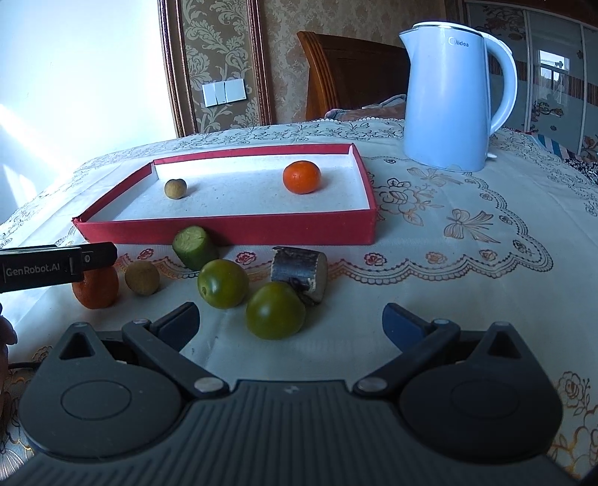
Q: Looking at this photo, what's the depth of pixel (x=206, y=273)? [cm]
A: 17.6 centimetres
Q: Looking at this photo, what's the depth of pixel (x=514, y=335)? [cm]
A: 6.3 centimetres
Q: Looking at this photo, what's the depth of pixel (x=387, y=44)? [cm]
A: 142.1 centimetres
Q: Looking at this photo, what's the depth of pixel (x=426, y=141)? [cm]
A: 37.2 centimetres
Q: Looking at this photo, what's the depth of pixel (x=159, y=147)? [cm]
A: 65.1 centimetres
